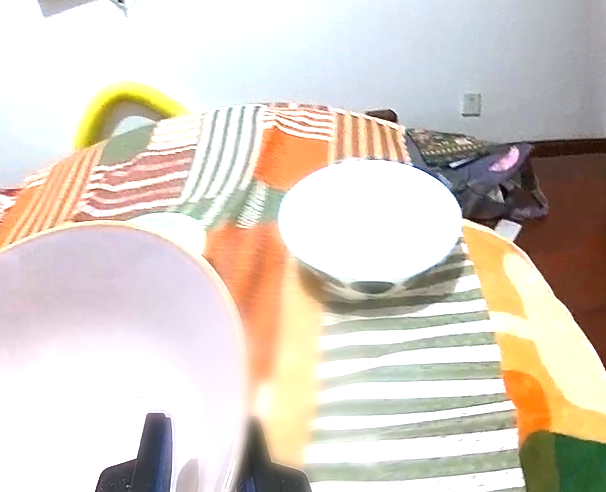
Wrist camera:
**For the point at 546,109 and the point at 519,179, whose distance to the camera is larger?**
point at 546,109

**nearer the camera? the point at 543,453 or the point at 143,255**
point at 143,255

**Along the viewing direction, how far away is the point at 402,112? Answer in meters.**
1.646

